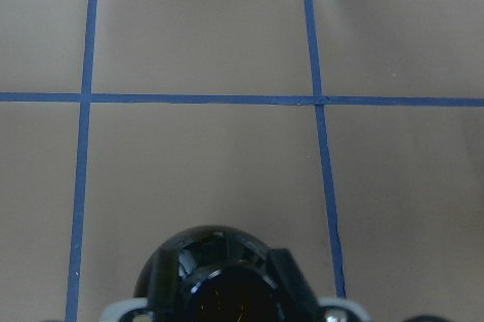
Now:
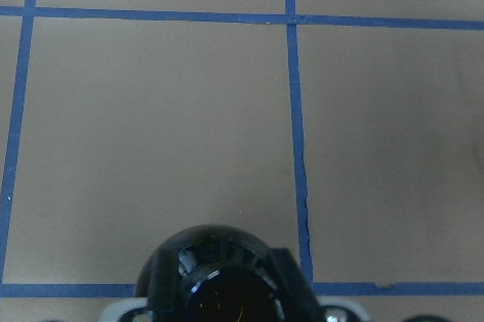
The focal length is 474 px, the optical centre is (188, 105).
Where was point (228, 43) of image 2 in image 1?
[264, 123]
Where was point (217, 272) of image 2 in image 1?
moved
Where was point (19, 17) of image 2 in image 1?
[77, 103]
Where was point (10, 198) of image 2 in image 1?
[78, 273]
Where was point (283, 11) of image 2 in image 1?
[311, 93]
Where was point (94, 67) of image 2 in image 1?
[147, 148]
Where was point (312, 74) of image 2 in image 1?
[340, 150]
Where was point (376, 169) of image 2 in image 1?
[402, 237]
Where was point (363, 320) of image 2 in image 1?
on the gripper
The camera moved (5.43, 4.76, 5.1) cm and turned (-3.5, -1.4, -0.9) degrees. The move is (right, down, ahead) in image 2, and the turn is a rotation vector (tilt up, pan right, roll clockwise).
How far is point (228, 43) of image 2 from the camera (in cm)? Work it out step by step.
Same point in image 1: (264, 123)
Lens distortion: small
With the camera's turn undone = (264, 123) rotated by (3.5, 1.4, 0.9) degrees = (276, 95)
Disparity in y = 95 - 43 = 52 px
Pixels from centre = 95 - 105 = -10 px
Depth = (focal length * move down - pixels from centre * move ahead) / disparity = (474 * 4.76 - (-10) * 5.1) / 52 = (2256.24 - (-51)) / 52 = 2307.24 / 52 = 44.4 cm
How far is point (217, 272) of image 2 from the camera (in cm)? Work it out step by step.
Same point in image 1: it moved, so can't triangulate
Depth ≈ 16.1 cm
